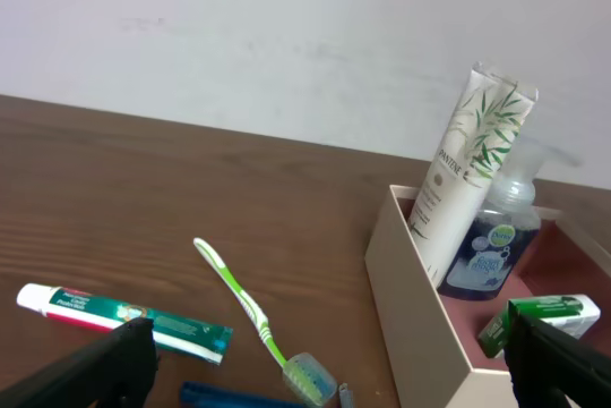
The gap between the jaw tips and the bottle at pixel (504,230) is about 10.9 in.
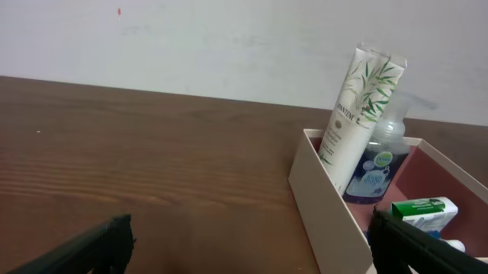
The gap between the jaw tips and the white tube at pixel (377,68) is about 8.8 in.
